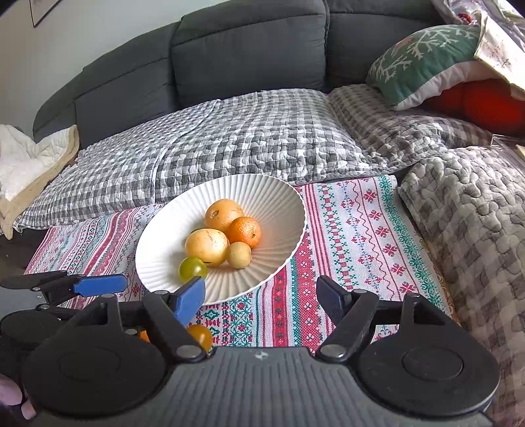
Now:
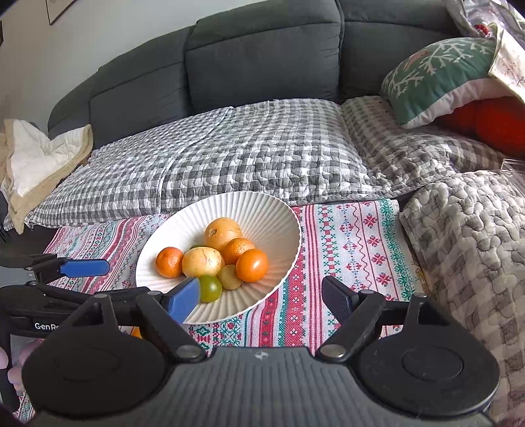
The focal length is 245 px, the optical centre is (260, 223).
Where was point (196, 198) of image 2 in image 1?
[191, 185]
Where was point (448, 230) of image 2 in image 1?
[447, 199]
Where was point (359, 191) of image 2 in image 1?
[357, 168]
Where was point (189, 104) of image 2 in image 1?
[176, 100]
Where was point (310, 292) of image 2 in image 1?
[318, 267]
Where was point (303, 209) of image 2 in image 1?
[302, 188]
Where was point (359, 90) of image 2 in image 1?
[345, 79]
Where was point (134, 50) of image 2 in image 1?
[119, 48]
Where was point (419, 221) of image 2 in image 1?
[418, 193]
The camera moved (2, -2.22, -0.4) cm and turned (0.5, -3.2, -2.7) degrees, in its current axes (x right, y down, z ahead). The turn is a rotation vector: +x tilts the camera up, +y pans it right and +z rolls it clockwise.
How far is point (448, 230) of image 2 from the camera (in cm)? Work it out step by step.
In image 1: (447, 199)
Lens distortion: too large to triangulate
Estimated depth ~ 20.9 cm
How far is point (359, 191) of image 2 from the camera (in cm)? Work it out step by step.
In image 1: (357, 168)
Lens distortion: too large to triangulate
Estimated depth ~ 30.9 cm
